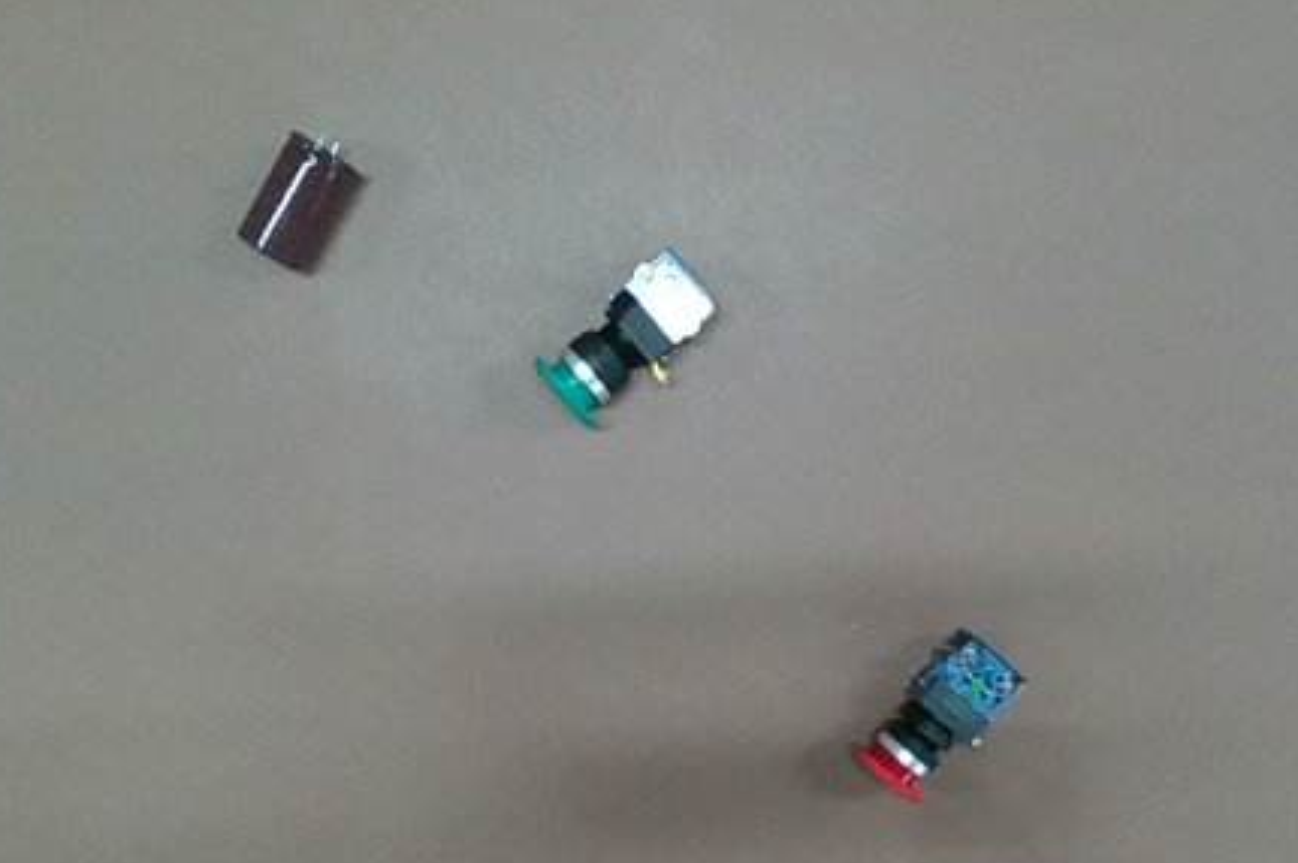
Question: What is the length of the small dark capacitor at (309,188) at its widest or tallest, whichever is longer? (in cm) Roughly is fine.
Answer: 5

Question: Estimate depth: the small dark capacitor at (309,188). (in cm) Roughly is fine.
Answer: 49

